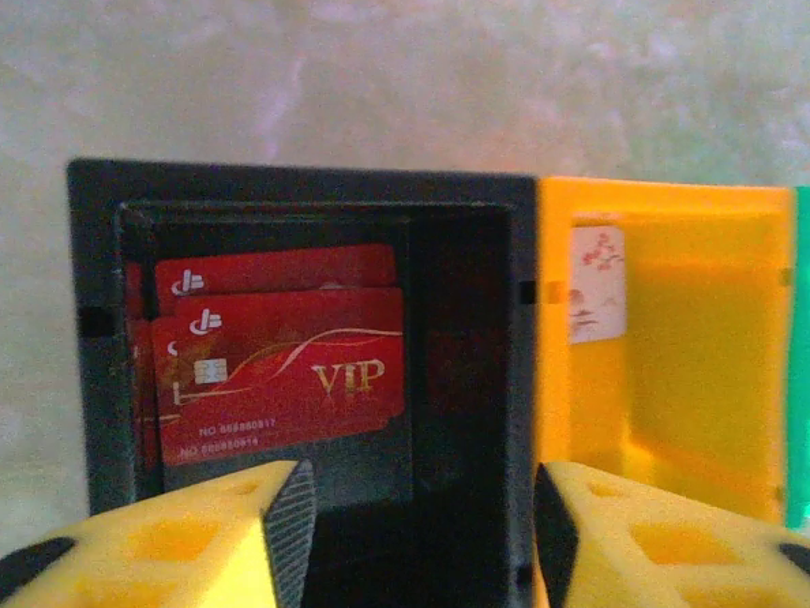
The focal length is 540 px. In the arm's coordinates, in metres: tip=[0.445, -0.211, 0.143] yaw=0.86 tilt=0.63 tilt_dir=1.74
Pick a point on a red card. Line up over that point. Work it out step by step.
Red card: at (360, 266)
Spot straight below the gripper: (293, 354)
Gap right in the picture ≈ 0.026 m
Gap up in the picture ≈ 0.033 m
Picture right, in the arm's axes = (cos(yaw), sin(yaw)) = (cos(0.86), sin(0.86)) = (0.652, 0.758)
Picture up, in the arm's axes = (-sin(yaw), cos(yaw)) = (-0.758, 0.652)
Move = gap right · picture right + gap up · picture up = 0.026 · (0.652, 0.758) + 0.033 · (-0.758, 0.652) = (-0.008, 0.041) m
Target = tip + move = (0.445, -0.211) + (-0.008, 0.041) = (0.437, -0.170) m
Length of the move = √((-0.008)² + 0.041²) = 0.042 m
Lined up before the move (within 0.02 m)? 0.042 ≥ 0.02, so no
